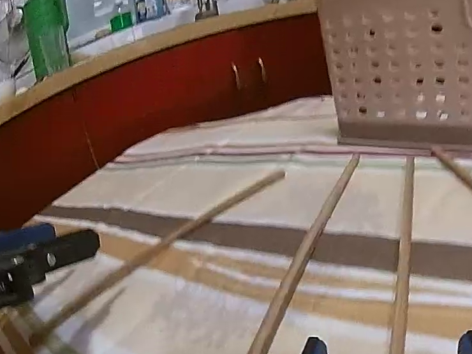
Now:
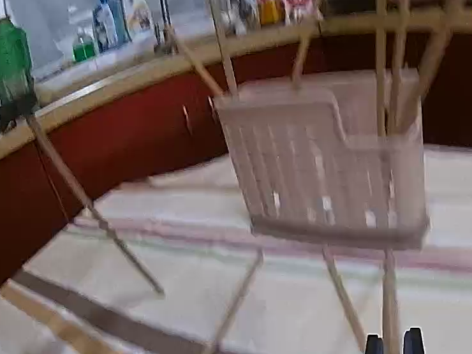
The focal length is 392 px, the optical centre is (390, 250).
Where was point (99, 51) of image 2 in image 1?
[137, 21]
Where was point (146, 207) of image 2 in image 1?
[201, 139]
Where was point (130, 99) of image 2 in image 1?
[177, 52]
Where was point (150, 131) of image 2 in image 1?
[197, 86]
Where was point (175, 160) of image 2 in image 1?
[221, 118]
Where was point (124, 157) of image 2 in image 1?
[167, 112]
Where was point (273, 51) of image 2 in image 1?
hidden
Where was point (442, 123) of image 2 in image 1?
out of view
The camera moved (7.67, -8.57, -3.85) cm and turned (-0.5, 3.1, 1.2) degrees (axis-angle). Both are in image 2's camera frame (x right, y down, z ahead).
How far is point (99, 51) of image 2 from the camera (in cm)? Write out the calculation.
In image 1: (137, 21)
Lens distortion: too large to triangulate
Depth by eye ≈ 94.5 cm
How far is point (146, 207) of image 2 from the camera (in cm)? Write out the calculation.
In image 1: (201, 139)
Lens distortion: too large to triangulate
Depth by eye ≈ 49.6 cm
